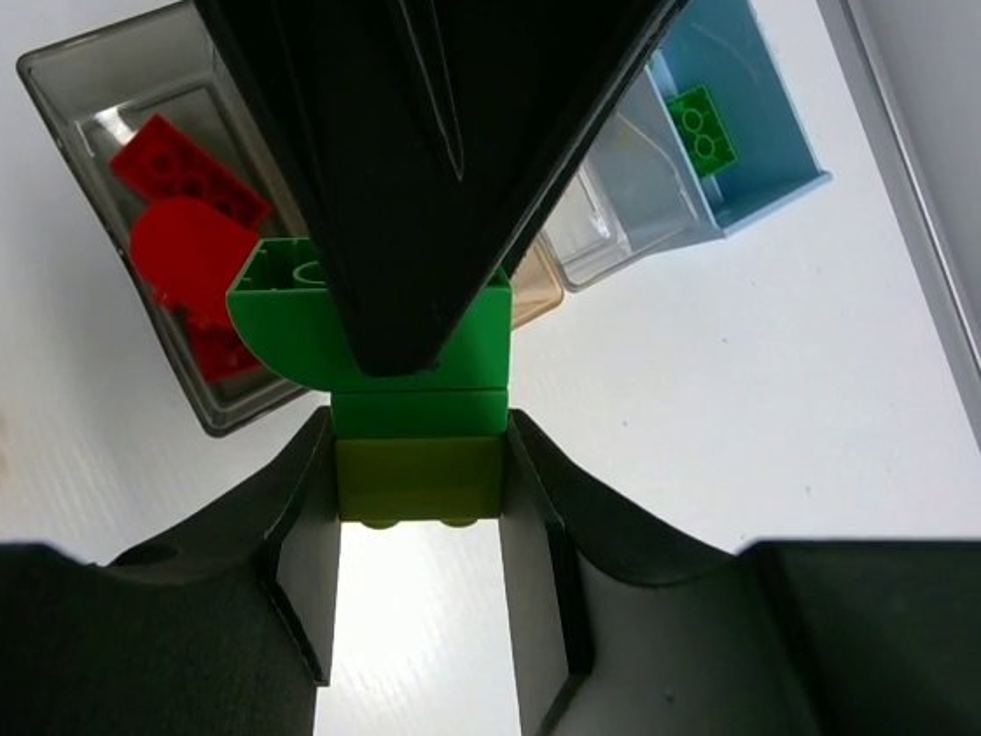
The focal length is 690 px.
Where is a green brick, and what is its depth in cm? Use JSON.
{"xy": [702, 130], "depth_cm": 38.9}
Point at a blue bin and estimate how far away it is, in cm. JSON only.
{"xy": [754, 107], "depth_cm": 35.9}
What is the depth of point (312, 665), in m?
0.095
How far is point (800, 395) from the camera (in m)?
0.420
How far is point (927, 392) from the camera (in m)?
0.450
